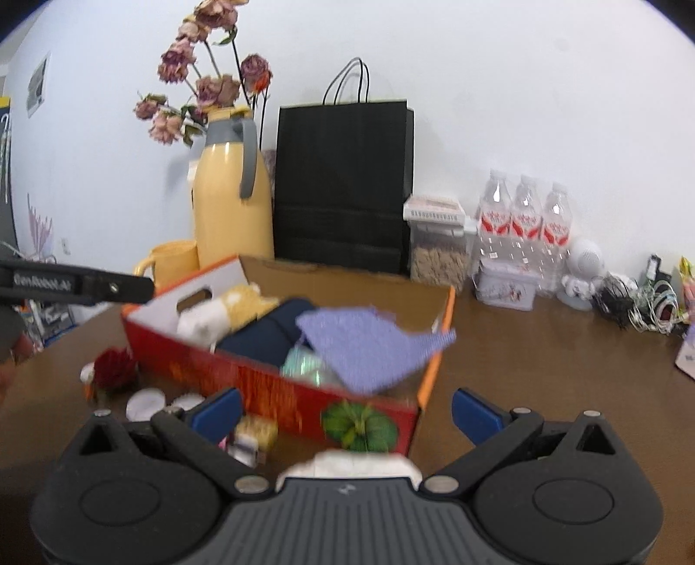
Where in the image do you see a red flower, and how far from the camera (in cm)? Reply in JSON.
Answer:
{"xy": [113, 367], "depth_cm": 27.9}

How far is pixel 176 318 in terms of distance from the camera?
14.72 inches

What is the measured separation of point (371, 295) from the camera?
0.43 metres

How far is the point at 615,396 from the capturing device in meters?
0.29

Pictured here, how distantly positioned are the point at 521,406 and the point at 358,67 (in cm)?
66.7

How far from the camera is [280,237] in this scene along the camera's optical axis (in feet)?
2.05

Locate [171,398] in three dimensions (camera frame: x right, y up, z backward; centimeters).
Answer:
(-18.0, -8.7, -28.6)

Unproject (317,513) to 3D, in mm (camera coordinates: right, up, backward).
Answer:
(-5, -35, -48)

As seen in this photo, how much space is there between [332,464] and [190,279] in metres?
0.32

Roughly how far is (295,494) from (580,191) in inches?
27.67

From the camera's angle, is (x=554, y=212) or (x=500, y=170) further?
(x=500, y=170)

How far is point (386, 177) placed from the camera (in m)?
0.51

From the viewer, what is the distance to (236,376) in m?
0.24

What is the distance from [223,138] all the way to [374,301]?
1.168 ft

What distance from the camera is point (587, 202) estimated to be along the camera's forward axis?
0.49m

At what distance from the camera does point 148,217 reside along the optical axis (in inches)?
34.22

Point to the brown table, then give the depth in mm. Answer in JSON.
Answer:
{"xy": [542, 347], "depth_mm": 392}

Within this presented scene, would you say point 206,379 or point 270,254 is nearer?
point 206,379

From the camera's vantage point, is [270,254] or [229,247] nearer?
[229,247]
